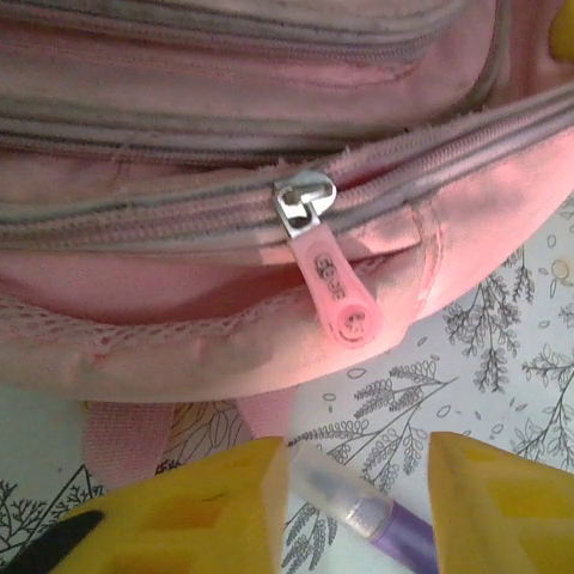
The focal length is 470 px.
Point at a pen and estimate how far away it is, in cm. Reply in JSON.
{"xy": [376, 526], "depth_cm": 15.6}
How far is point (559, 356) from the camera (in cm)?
19.6
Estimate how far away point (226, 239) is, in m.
0.117
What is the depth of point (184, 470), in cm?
7.7
